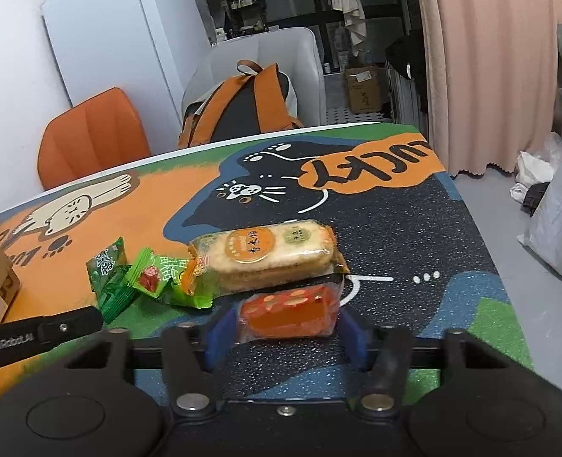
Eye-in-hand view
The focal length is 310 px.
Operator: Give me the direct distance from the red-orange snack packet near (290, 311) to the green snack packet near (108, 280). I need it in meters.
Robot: Best guess: 0.141 meters.
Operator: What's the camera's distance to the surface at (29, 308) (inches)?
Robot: The depth is 9.6 inches.
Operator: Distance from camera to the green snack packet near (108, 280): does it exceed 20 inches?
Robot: nope
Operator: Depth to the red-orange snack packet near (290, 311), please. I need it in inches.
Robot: Its depth is about 5.3 inches.
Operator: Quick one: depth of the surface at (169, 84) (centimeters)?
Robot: I'd say 100.8 centimeters.
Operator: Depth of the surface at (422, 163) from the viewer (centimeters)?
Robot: About 28.9 centimeters from the camera.
